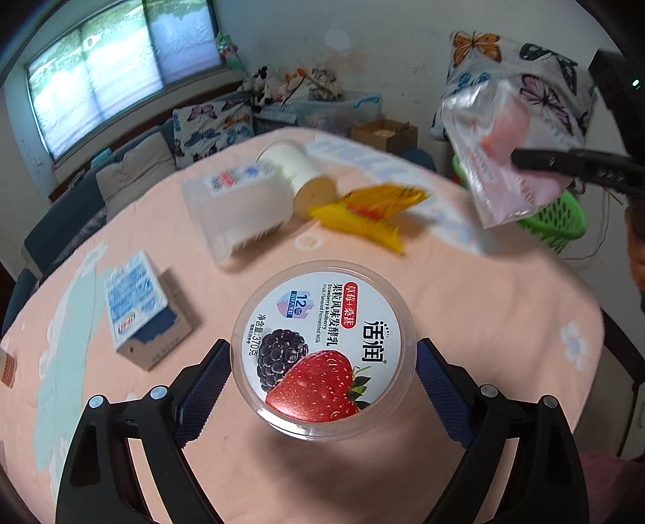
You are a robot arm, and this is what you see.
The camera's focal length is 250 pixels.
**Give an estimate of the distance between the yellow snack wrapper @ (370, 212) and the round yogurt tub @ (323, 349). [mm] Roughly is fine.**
133 millimeters

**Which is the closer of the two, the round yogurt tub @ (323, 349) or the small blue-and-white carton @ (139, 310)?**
the round yogurt tub

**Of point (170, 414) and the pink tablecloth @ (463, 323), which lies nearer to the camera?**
point (170, 414)

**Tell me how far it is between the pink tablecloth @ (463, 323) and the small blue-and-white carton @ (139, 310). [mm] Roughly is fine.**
256 millimeters

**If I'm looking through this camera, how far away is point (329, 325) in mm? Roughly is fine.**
111 millimeters

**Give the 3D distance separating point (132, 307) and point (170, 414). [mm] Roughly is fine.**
153 millimeters

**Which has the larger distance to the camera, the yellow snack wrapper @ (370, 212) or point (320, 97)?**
point (320, 97)

